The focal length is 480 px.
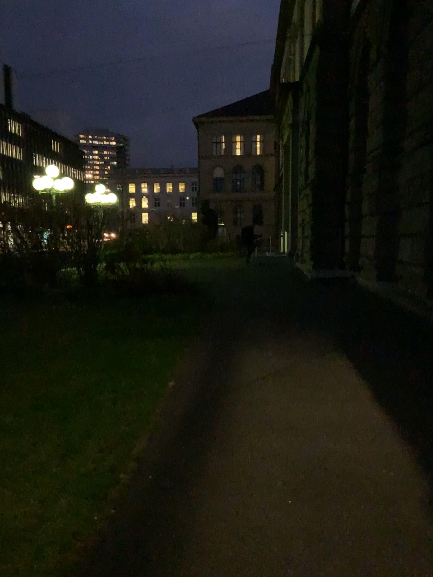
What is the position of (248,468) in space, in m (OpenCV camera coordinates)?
(0.20, 1.15, 2.95)

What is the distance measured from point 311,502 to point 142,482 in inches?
38.6

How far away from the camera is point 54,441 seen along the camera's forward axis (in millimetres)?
3322

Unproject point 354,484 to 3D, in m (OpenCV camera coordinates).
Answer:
(0.79, 1.16, 2.73)

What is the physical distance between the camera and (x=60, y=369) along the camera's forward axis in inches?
192

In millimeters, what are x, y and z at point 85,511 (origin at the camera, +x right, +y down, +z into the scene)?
(-684, 1209, 2520)

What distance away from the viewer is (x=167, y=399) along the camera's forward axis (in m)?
4.19

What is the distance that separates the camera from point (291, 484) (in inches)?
109

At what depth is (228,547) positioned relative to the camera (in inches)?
89.0

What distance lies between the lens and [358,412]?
148 inches

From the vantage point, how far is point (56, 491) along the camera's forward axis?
8.85ft

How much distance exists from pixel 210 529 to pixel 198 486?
0.39m

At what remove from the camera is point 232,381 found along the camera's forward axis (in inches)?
182

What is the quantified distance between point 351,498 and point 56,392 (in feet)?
8.99

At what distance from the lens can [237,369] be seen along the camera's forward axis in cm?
495

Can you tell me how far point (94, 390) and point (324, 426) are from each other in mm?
2081
